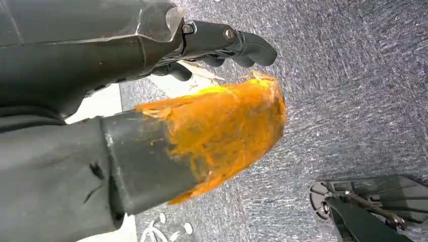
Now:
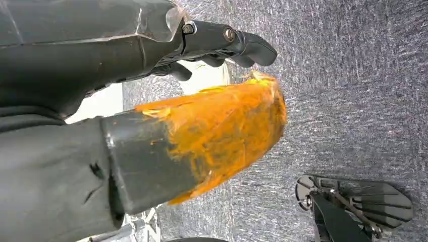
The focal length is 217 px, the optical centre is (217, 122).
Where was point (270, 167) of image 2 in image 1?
[280, 180]
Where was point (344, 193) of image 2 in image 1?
[361, 194]
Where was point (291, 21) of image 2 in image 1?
[275, 36]
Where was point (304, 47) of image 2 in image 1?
[291, 58]
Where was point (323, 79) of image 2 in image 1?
[315, 84]
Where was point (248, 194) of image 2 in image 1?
[263, 212]
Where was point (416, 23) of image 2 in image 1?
[389, 18]
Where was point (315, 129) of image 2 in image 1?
[317, 134]
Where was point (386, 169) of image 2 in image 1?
[397, 161]
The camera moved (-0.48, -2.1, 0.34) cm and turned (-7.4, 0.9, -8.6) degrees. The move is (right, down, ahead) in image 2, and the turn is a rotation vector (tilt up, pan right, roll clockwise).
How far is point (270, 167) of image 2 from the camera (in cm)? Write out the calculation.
In image 1: (280, 180)
Lens distortion: small
With the camera's turn undone = (280, 180) rotated by (7.4, -0.9, 8.6) degrees = (268, 159)
Parallax in y = 159 - 167 = -8 px, too small to triangulate
Depth ~ 59.1 cm
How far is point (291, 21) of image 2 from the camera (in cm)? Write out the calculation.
In image 1: (275, 36)
Lens distortion: small
With the camera's turn undone = (275, 36) rotated by (7.4, -0.9, 8.6) degrees = (290, 12)
Parallax in y = 12 - 21 = -9 px, too small to triangulate
Depth ~ 53.9 cm
